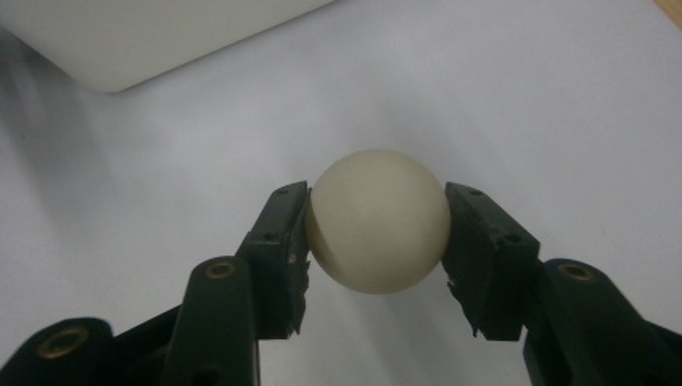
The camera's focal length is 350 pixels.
gripper opening for the cream ball at pixel column 378, row 222:
3.3 centimeters.
